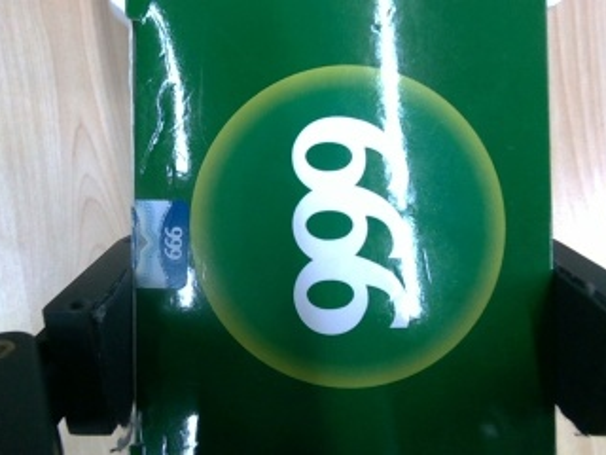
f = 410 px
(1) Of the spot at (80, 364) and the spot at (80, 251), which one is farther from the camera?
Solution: The spot at (80, 251), it's more distant.
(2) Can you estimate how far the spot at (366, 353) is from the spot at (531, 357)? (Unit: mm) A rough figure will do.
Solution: Best guess: 32 millimetres.
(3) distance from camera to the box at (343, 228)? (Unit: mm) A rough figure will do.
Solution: I'd estimate 77 millimetres.
